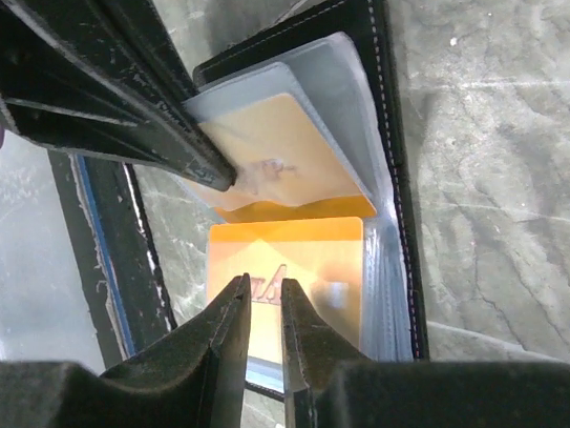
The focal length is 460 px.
Q: gripper left or right of the gold credit card near x=308, y=250?
A: Left
Q: Relative to the gold credit card near x=308, y=250, how far left/right, up/down and forward/back is the black card holder near x=352, y=14, using the camera's directions? [cm] A rough figure will do.
A: Right by 1 centimetre / up by 8 centimetres / back by 2 centimetres
